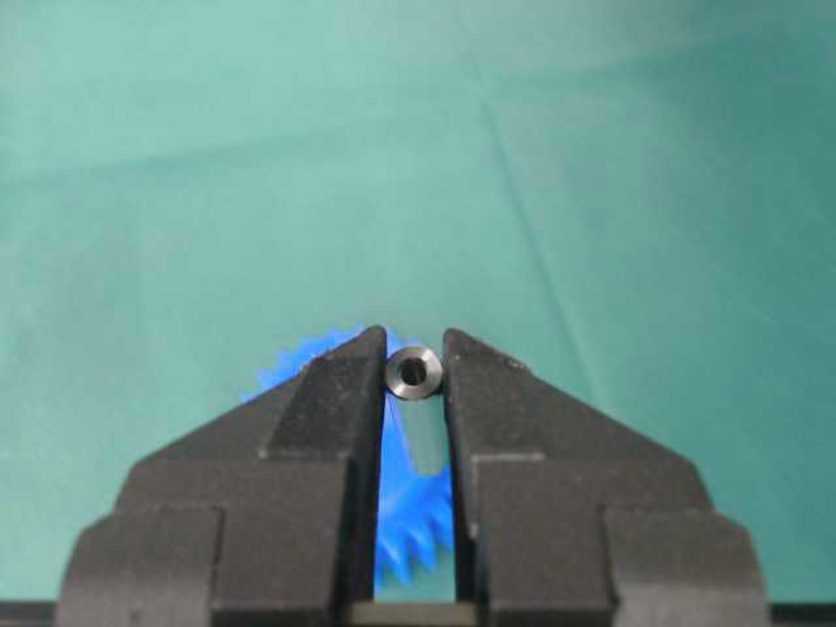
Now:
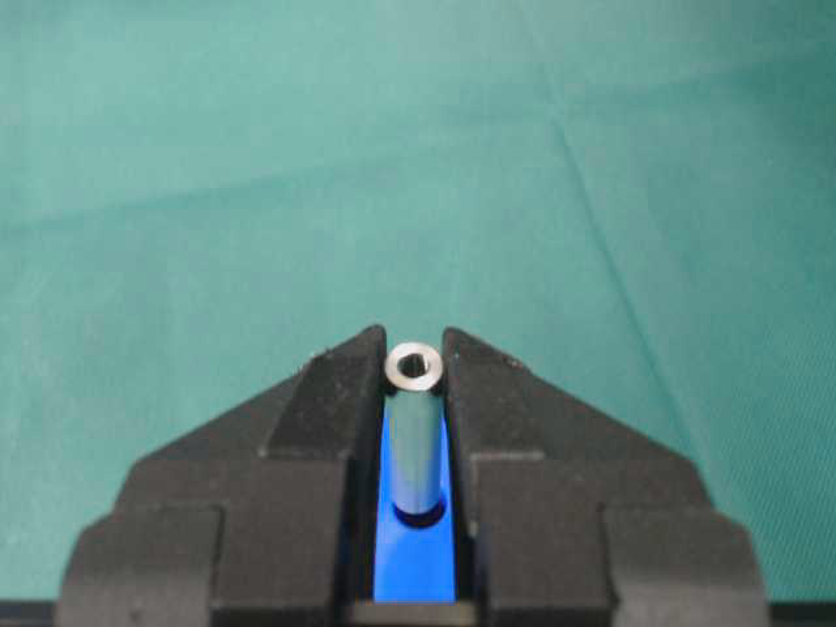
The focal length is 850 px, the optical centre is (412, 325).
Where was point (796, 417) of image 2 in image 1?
[672, 362]
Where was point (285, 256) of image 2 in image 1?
[242, 218]
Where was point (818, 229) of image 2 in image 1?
[704, 204]
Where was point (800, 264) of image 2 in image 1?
[686, 234]
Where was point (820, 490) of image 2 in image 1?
[688, 422]
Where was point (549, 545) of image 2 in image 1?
on the gripper
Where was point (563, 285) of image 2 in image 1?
[485, 248]
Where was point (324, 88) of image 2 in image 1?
[279, 65]
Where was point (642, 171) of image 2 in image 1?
[557, 150]
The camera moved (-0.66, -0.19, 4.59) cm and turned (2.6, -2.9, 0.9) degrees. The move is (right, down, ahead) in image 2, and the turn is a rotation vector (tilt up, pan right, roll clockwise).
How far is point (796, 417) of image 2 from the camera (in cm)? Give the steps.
Match in image 1: (672, 362)
Lens distortion: small
Corrected for the turn = (672, 362) rotated by (-2.6, 2.9, -0.9) degrees = (722, 397)
Disparity in x = 722 − 796 = -74 px
Pixels from centre = 722 − 412 = 310 px
Depth = (focal length × move right − pixels from centre × move ahead) ÷ disparity = (850 × (-0.66) − 310 × 4.59) ÷ (-74) = (-561 − 1422.9) ÷ (-74) = -1983.9 ÷ (-74) = 26.8 cm
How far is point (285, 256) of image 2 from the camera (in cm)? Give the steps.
Match in image 1: (242, 218)
Lens distortion: small
Corrected for the turn = (242, 218) rotated by (-2.6, 2.9, -0.9) degrees = (286, 260)
Disparity in y = 260 − 256 = 4 px, too small to triangulate
Estimated depth ≈ 31.4 cm
